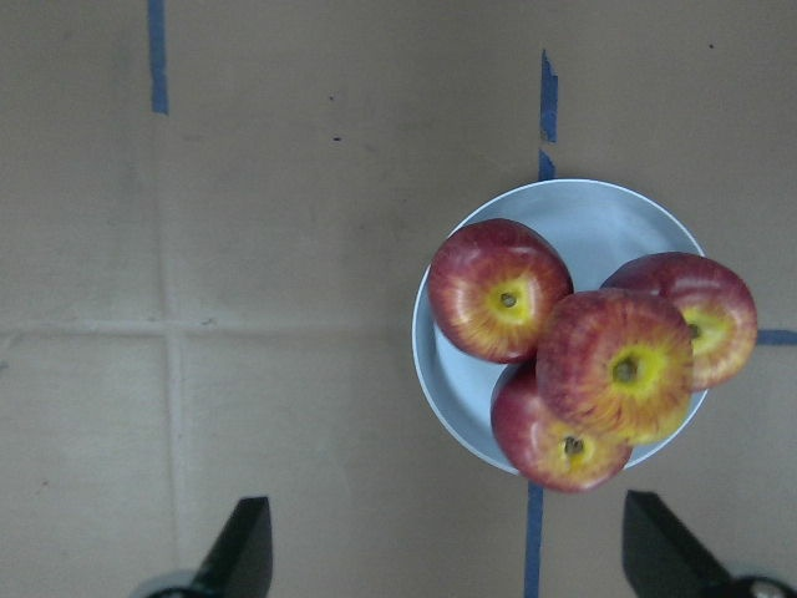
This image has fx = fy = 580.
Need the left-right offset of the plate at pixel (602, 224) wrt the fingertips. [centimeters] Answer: right: 10.8 centimeters
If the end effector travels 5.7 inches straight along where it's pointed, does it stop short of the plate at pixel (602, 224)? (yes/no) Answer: yes
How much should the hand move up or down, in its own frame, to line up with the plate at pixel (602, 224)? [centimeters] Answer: up: 8.1 centimeters
